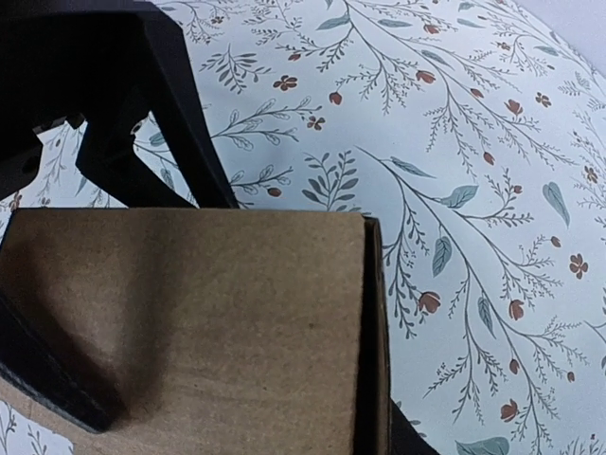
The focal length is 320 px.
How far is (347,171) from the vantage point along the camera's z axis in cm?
18.6

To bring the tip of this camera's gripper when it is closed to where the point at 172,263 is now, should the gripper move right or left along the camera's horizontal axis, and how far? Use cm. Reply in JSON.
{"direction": "left", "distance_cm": 2.9}

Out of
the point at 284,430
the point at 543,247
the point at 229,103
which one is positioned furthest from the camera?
the point at 229,103

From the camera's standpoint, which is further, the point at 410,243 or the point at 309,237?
the point at 410,243

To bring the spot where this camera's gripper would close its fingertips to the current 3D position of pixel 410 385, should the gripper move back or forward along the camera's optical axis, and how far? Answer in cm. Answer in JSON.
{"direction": "forward", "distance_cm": 4.6}

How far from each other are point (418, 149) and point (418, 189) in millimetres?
29

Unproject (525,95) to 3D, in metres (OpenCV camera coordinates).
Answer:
(0.181, -0.107, 0.207)

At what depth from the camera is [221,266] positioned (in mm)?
62

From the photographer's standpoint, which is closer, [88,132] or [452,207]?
[88,132]

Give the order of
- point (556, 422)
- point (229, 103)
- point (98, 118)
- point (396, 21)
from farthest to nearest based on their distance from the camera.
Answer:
point (396, 21)
point (229, 103)
point (556, 422)
point (98, 118)

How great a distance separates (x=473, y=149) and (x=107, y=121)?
0.663 feet

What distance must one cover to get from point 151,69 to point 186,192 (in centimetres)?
11.7

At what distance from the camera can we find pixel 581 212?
165 mm

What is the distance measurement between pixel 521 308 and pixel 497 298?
0.67 inches

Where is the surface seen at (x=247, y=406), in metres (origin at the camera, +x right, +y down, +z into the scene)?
(-0.010, 0.032, 0.051)

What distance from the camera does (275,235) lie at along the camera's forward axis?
0.064m

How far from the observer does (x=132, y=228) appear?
67 mm

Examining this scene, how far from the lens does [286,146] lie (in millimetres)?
196

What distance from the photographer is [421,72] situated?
8.55 inches

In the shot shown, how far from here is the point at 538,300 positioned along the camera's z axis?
0.147 meters

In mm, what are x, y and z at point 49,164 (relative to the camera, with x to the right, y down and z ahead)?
(-215, -52, 211)

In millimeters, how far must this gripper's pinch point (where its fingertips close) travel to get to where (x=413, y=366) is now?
73

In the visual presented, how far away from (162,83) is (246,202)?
10.7 cm

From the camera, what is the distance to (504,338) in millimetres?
142

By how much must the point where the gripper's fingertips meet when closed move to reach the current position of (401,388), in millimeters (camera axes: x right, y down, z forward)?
(46, 26, 45)

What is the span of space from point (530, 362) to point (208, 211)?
0.176 metres

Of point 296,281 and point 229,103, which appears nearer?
point 296,281
